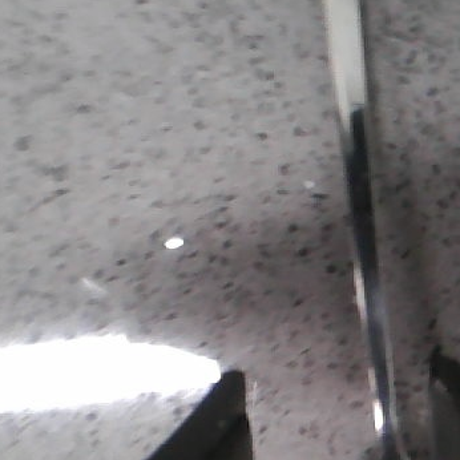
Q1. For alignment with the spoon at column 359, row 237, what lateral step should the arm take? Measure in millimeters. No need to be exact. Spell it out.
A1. right by five millimetres

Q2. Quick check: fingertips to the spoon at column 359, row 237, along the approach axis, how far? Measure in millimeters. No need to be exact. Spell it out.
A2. sixty-two millimetres

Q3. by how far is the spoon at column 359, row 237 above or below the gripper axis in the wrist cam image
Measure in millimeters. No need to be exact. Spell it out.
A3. up by ten millimetres

